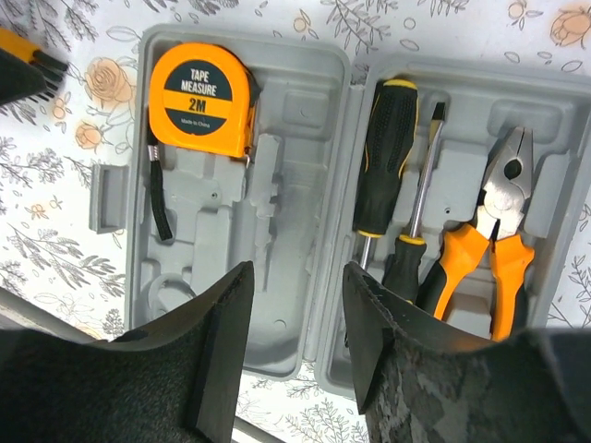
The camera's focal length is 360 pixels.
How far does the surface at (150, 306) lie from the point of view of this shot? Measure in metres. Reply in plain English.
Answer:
The camera sees the surface at (150, 306) at a depth of 0.251m.
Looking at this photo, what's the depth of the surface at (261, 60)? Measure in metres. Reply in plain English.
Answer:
The camera is separated from the surface at (261, 60) by 0.198m.
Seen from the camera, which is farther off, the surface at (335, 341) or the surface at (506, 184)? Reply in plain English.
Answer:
Between the surface at (335, 341) and the surface at (506, 184), the greater distance from the camera belongs to the surface at (335, 341).
